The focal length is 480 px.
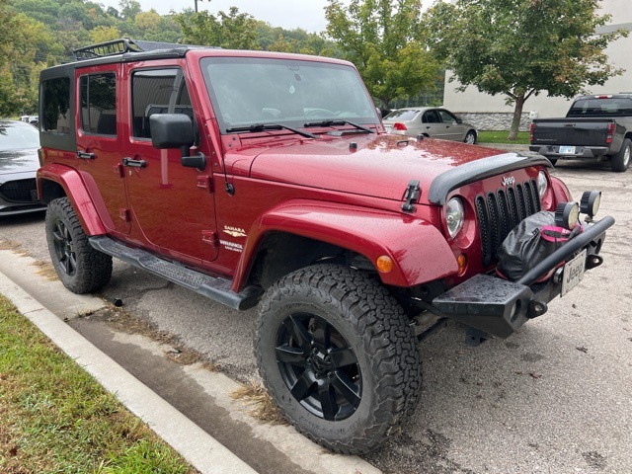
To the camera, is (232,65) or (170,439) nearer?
(170,439)

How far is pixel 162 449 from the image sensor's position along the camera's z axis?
2.26 meters

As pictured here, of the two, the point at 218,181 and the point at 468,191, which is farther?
the point at 218,181

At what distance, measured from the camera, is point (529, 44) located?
15148 millimetres

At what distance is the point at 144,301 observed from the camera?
4336 millimetres

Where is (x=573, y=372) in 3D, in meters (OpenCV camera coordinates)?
(1.62, 0.86, 3.04)

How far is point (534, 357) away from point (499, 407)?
2.23ft

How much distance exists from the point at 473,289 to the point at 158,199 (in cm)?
220

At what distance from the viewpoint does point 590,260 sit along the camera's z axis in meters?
2.70

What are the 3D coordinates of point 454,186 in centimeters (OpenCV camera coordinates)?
(62, -23, 214)

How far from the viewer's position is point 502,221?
8.16 feet

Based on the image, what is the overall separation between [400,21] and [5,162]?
17.5m

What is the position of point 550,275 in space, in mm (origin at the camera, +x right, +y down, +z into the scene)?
(1094, 177, 2248)

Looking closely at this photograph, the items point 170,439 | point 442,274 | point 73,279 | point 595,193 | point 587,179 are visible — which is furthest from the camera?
point 587,179

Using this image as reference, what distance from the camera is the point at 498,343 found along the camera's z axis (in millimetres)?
3457

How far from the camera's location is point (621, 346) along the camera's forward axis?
3.34 meters

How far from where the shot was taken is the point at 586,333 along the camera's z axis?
354 cm

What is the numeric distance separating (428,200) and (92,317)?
315cm

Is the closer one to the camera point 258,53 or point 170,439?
point 170,439

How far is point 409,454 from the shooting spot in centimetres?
238

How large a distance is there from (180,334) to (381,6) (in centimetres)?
2047

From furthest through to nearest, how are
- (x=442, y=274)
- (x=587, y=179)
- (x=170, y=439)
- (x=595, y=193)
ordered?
1. (x=587, y=179)
2. (x=595, y=193)
3. (x=170, y=439)
4. (x=442, y=274)

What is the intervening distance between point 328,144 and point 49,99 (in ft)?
10.4
